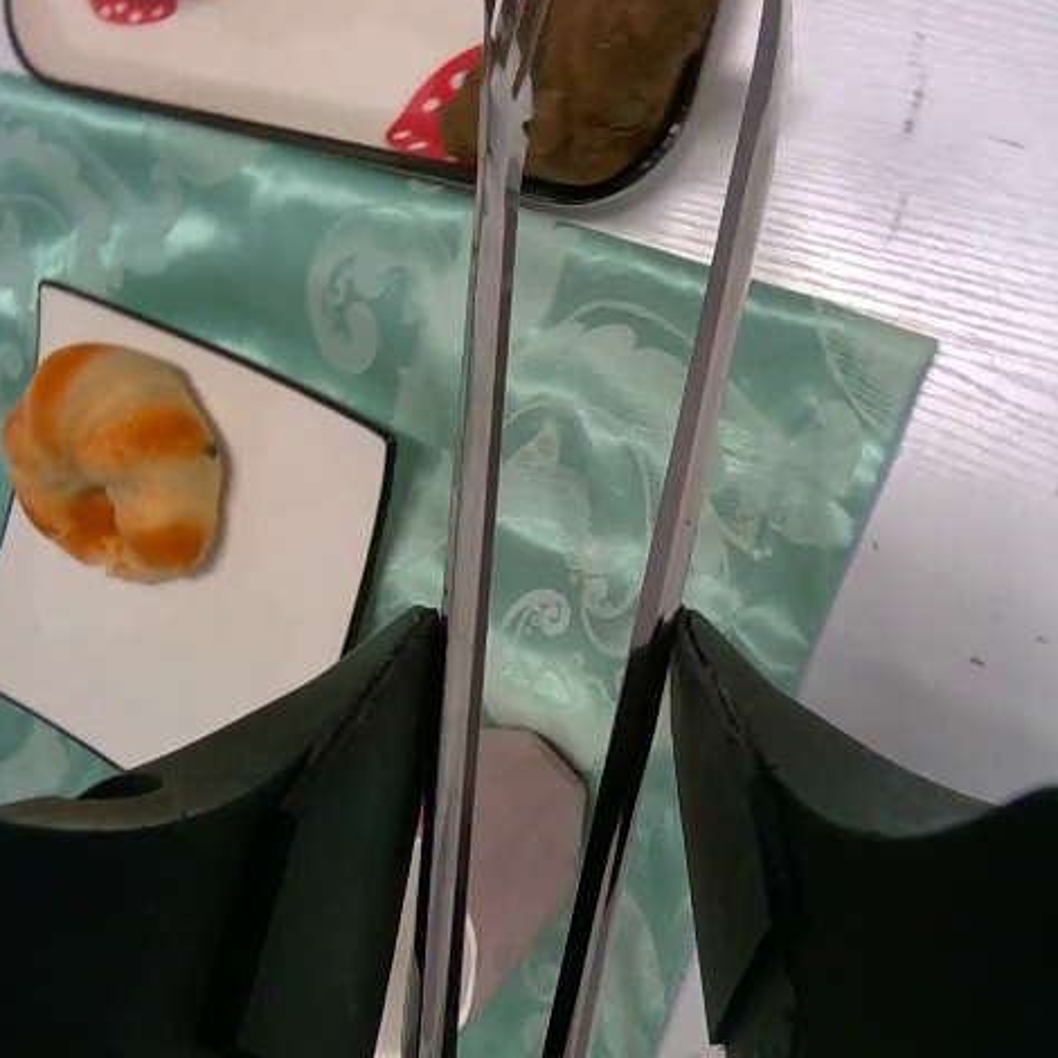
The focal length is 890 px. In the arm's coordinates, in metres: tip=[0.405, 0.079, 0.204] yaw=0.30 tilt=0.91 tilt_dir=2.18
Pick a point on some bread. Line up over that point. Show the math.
Bread: pixel (109, 444)
Where the gripper would land: (759, 561)
Gap right in the picture ≈ -0.264 m
Gap up in the picture ≈ 0.044 m
Picture right, in the arm's axes = (cos(yaw), sin(yaw)) = (cos(0.30), sin(0.30)) = (0.955, 0.296)
Picture up, in the arm's axes = (-sin(yaw), cos(yaw)) = (-0.296, 0.955)
Move = gap right * picture right + gap up * picture up = -0.264 * (0.955, 0.296) + 0.044 * (-0.296, 0.955) = (-0.265, -0.036) m
Goal = tip + move = (0.405, 0.079) + (-0.265, -0.036) = (0.140, 0.043) m
Length of the move = sqrt((-0.265)^2 + (-0.036)^2) = 0.267 m
Lined up already (within 0.02 m)? 0.267 >= 0.02, so no
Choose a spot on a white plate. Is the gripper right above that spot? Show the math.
White plate: pixel (138, 669)
Where the gripper would land: (759, 561)
Gap right in the picture ≈ -0.299 m
Gap up in the picture ≈ -0.061 m
Picture right, in the arm's axes = (cos(yaw), sin(yaw)) = (cos(0.30), sin(0.30)) = (0.955, 0.296)
Picture up, in the arm's axes = (-sin(yaw), cos(yaw)) = (-0.296, 0.955)
Move = gap right * picture right + gap up * picture up = -0.299 * (0.955, 0.296) + (-0.061) * (-0.296, 0.955) = (-0.267, -0.147) m
Goal = tip + move = (0.405, 0.079) + (-0.267, -0.147) = (0.138, -0.068) m
Length of the move = sqrt((-0.267)^2 + (-0.147)^2) = 0.305 m
Lined up (within 0.02 m)? 0.305 >= 0.02, so no
